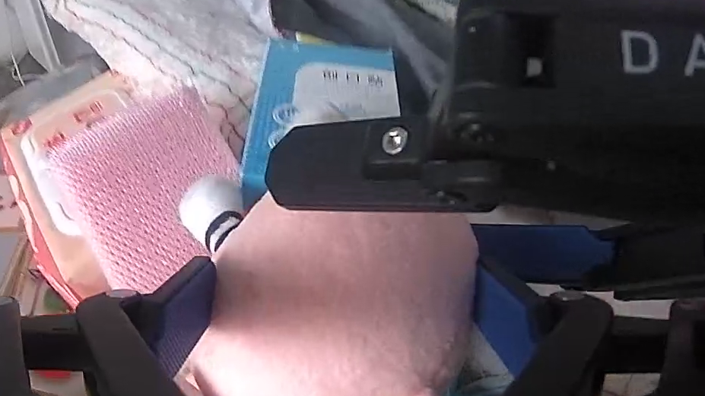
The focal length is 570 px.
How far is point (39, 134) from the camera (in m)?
0.322
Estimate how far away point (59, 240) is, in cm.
26.3
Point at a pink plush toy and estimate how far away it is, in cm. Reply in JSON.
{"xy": [338, 307], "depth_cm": 12.5}
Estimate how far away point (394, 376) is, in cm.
12.2
